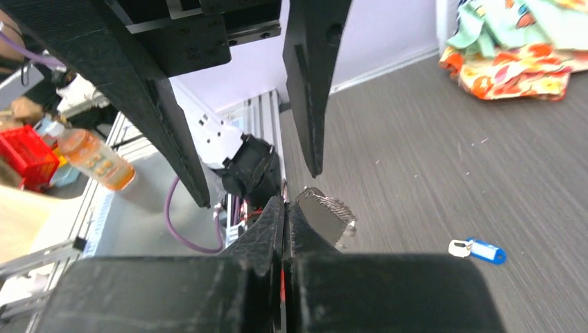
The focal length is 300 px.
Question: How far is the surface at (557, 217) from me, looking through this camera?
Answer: Approx. 37.2cm

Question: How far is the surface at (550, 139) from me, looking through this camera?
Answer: Approx. 42.9cm

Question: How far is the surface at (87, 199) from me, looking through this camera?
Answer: Approx. 79.6cm

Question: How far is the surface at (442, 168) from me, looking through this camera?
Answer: Approx. 46.8cm

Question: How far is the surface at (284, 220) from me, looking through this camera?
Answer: Approx. 11.3cm

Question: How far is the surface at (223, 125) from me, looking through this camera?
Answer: Approx. 43.2cm

